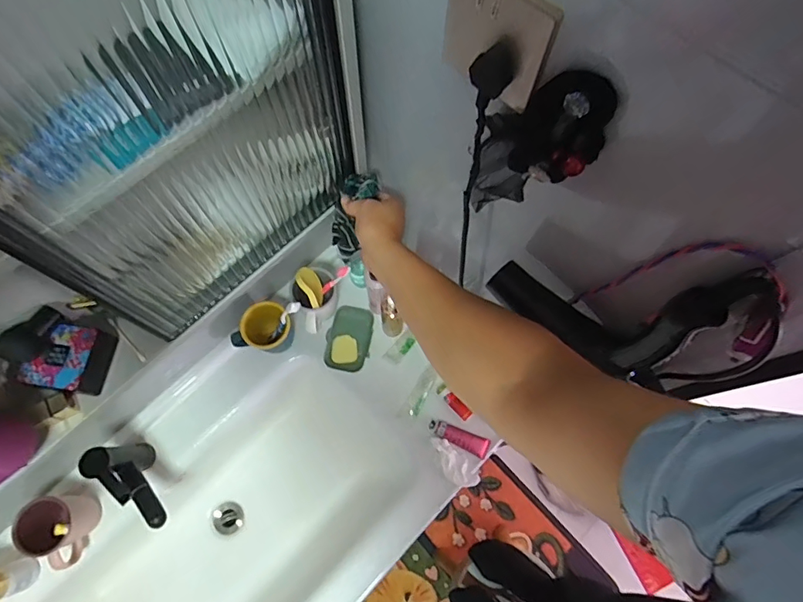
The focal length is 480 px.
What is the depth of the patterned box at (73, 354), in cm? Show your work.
Edges: (19, 366), (104, 385)
Real size ≈ 9.4 cm
Apparent size = √((104 - 19)² + (385 - 366)²) = 87 px
Depth = focal length · real size / apparent size = 480 · 9.4 / 87 = 51.9 cm
